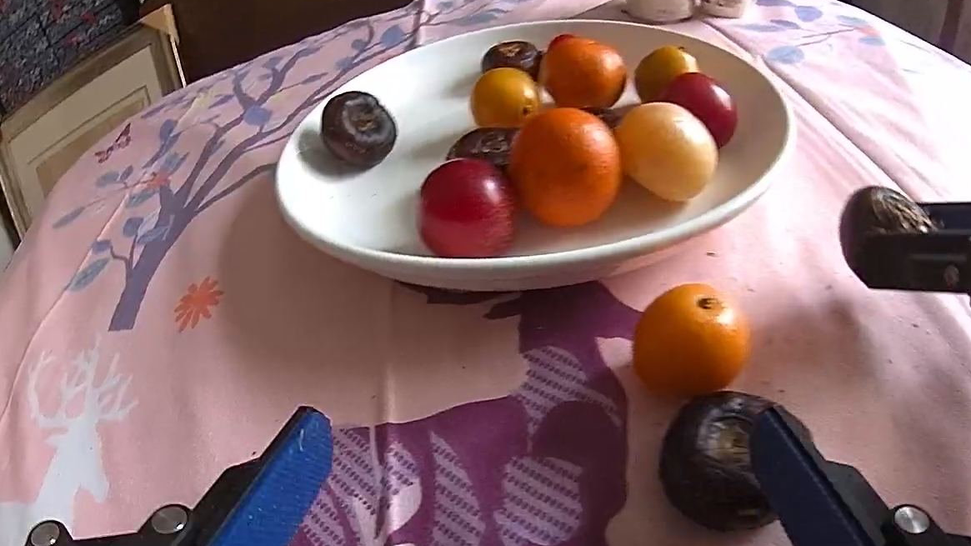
In the real world, how wide is the orange?
Maybe 1.4 inches.
If I'm looking through this camera, how far away is the white bowl?
Depth: 9.1 inches.
If you measured straight from the white bowl located at (347, 212) to the orange located at (690, 339) with a ruler, what would you get?
6.7 inches or so.
